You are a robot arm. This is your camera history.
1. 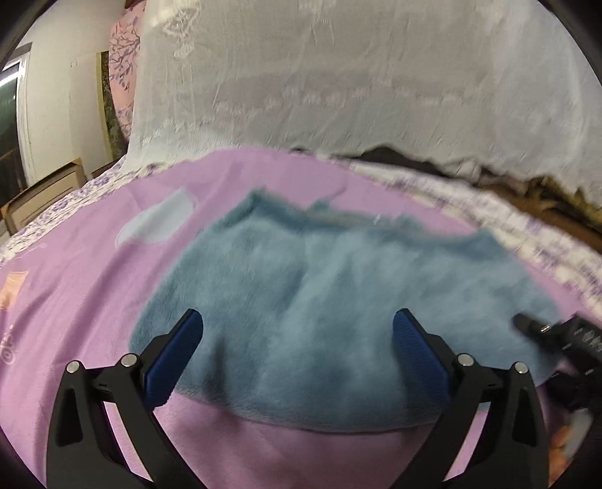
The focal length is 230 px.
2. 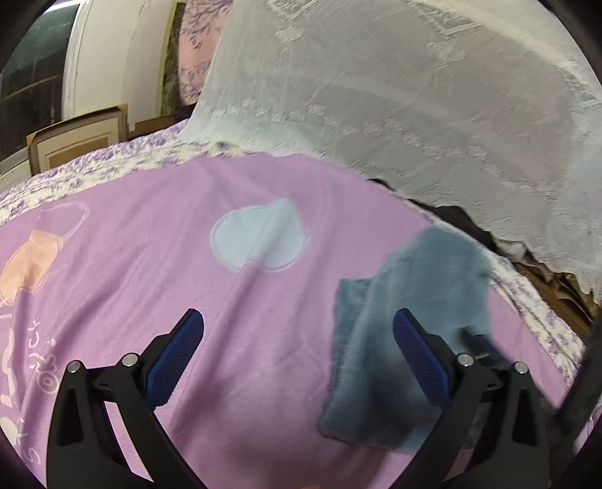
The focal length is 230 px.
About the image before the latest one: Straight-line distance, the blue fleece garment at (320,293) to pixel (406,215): 17 centimetres.
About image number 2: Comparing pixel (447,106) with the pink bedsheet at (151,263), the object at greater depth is pixel (447,106).
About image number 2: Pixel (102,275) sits 20 centimetres from the camera.
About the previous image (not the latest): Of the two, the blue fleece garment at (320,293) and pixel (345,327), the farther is the blue fleece garment at (320,293).
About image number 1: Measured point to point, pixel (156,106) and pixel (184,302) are 82 centimetres apart.
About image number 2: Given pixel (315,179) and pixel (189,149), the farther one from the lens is pixel (189,149).
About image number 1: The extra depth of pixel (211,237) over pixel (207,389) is 8 centimetres.
